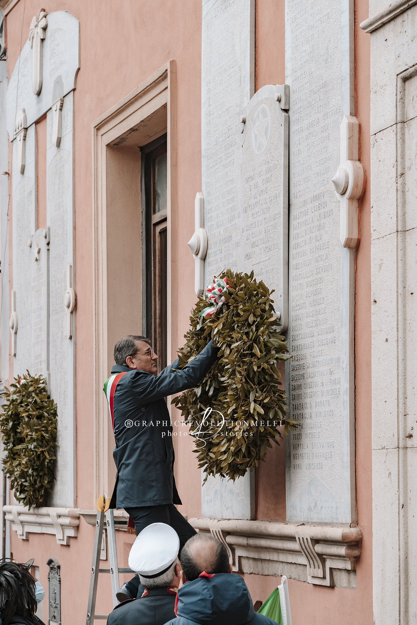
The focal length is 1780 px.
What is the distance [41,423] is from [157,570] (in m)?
10.4

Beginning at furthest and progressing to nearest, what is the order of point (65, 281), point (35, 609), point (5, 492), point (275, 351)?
point (5, 492)
point (65, 281)
point (275, 351)
point (35, 609)

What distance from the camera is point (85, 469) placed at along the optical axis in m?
16.7

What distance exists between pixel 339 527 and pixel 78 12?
9.94 meters

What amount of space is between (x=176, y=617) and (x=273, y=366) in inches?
129

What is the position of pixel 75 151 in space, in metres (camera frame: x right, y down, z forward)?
(-1.34, -1.61, 17.89)

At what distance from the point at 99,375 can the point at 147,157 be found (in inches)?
85.3

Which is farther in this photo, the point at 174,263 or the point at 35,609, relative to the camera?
the point at 174,263

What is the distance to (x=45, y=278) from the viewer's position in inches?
747

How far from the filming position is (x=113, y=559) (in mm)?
11499

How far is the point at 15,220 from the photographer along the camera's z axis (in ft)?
69.8

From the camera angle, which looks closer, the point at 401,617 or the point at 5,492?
the point at 401,617

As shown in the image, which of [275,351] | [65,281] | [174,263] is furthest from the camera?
[65,281]

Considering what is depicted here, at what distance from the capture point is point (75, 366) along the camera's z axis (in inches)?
683

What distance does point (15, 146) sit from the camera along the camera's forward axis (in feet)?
70.4

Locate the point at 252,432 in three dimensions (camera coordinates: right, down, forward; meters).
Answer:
(0.24, 0.66, 9.80)

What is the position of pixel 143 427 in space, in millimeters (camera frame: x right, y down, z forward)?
(-388, 690, 10726)

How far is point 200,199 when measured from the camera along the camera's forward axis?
1258cm

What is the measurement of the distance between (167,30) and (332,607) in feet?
20.7

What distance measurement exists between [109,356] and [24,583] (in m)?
8.53

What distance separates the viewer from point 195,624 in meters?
6.35

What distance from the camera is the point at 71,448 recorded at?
17171mm

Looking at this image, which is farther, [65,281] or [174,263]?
[65,281]
